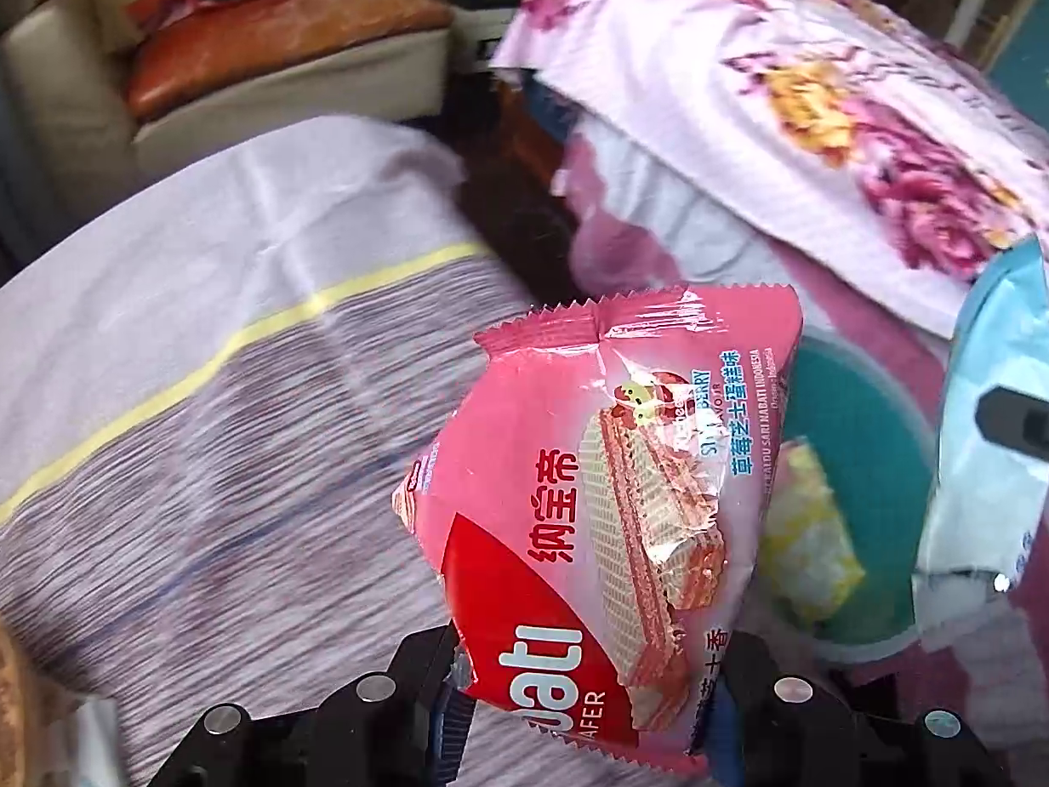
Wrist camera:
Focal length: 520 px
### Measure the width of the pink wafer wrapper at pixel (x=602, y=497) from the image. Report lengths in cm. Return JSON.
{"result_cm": 6.4}

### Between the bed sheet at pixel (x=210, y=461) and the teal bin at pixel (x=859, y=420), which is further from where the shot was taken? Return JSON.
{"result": "teal bin"}

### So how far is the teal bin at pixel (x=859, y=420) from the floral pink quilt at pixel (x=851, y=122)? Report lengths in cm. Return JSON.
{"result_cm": 25.3}

